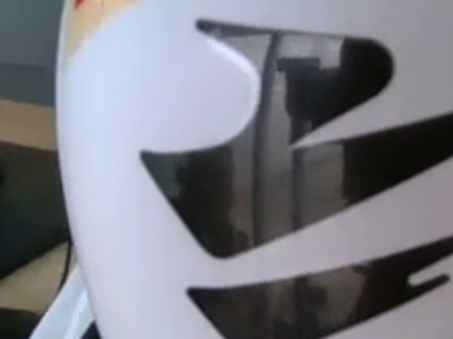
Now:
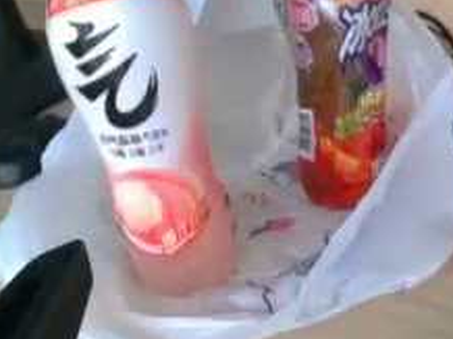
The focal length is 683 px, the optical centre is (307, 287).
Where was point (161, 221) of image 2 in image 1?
out of view
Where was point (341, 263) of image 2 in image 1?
out of view
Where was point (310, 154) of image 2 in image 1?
out of view
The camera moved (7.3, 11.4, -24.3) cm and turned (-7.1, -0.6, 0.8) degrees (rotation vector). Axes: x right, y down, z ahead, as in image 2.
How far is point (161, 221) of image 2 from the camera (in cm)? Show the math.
In image 1: out of view, so can't triangulate
Estimated depth: about 34.8 cm
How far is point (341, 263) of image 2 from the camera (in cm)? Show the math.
In image 1: out of view, so can't triangulate
Estimated depth: about 35.4 cm
